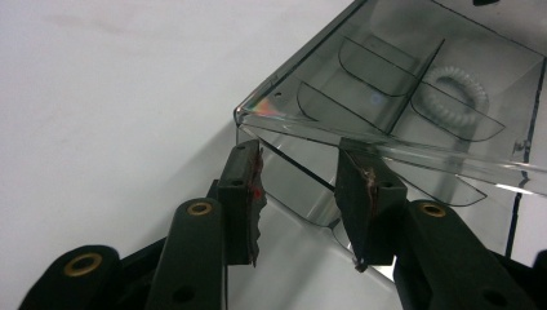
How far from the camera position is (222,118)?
0.180m

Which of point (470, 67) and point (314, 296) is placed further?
point (470, 67)

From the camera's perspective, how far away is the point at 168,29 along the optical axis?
0.216 meters

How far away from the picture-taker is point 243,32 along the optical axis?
0.740ft

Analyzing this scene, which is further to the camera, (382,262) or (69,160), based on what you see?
(69,160)

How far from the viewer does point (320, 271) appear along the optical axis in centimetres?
14.0

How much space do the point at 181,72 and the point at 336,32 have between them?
0.109 metres

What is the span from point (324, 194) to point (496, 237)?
0.106 metres

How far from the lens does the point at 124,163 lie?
15.5 centimetres

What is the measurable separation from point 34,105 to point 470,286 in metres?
0.219

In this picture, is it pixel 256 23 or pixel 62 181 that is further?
pixel 256 23

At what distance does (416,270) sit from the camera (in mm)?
65

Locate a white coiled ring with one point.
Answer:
(452, 97)

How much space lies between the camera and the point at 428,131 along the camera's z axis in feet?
0.647

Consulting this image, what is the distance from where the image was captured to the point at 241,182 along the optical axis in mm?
78

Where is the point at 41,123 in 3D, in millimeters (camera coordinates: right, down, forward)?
(-134, -18, 160)

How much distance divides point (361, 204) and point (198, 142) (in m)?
0.115

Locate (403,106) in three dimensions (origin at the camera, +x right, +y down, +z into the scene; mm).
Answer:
(95, -36, 204)
